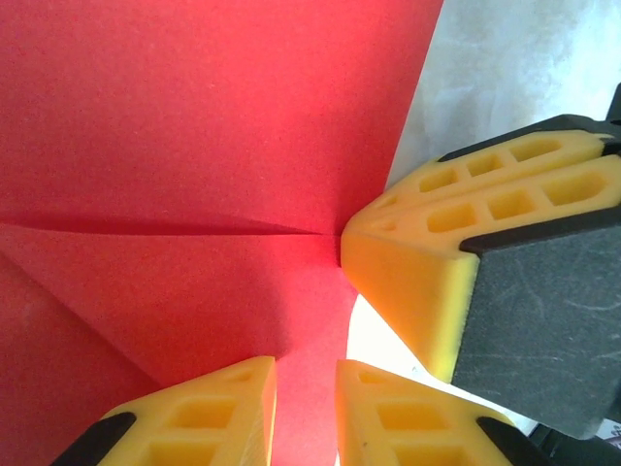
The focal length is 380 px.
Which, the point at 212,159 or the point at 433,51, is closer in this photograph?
the point at 212,159

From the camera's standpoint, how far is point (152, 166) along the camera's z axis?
0.221 ft

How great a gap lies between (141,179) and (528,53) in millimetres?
150

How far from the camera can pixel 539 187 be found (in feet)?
0.245

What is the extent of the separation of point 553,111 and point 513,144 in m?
0.105

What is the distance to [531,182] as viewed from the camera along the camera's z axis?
0.077 m

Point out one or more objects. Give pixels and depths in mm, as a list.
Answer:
- paper (194, 126): 70 mm

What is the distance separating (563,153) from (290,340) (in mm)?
79

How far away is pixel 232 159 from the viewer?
0.077 m

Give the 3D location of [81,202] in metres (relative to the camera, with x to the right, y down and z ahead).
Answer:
(-0.036, -0.006, 0.062)

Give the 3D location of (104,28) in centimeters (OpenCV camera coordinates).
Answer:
(-3.0, -3.2, 5.8)

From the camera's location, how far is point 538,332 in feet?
0.219

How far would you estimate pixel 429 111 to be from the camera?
115mm

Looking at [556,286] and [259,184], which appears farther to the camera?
[259,184]

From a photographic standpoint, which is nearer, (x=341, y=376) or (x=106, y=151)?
(x=106, y=151)

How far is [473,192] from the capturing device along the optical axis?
0.084 m

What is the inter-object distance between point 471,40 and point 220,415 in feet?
0.412

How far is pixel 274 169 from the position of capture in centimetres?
8.4
